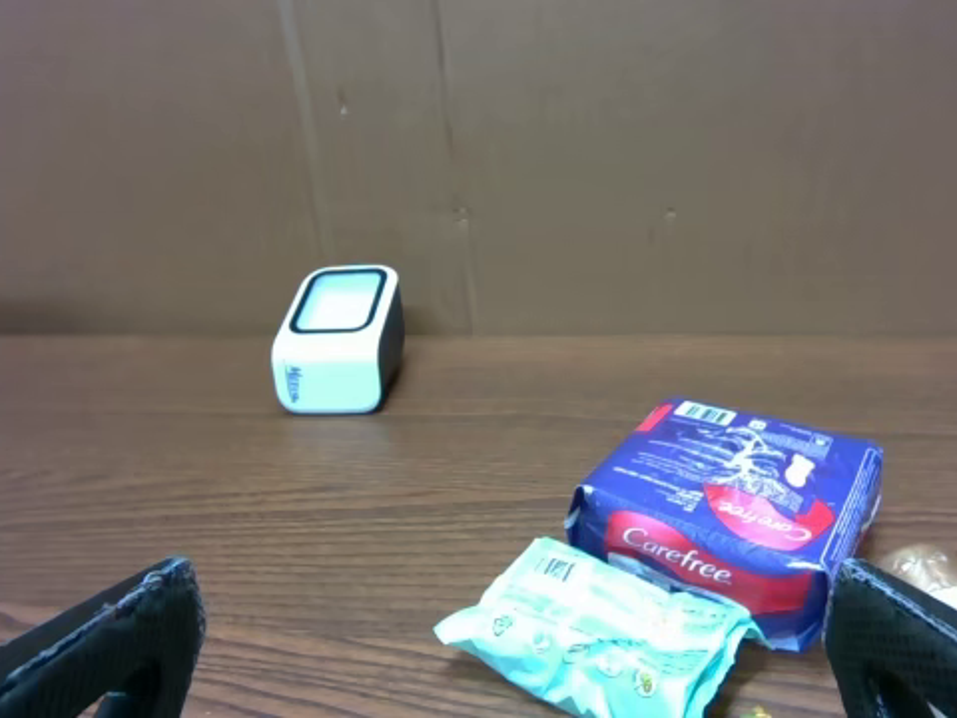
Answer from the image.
**Question:** gap between jaw tips and the wipes packet @ x=617, y=647 in mm?
**Answer:** approx. 201 millimeters

